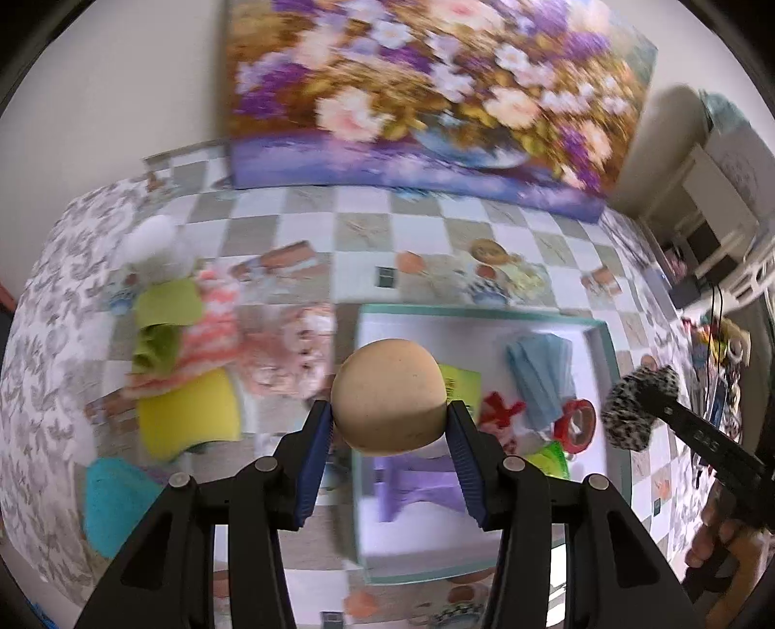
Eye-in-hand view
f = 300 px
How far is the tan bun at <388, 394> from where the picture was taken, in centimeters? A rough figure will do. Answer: Roughly 11 cm.
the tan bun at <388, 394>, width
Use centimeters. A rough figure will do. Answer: It's about 4 cm across.
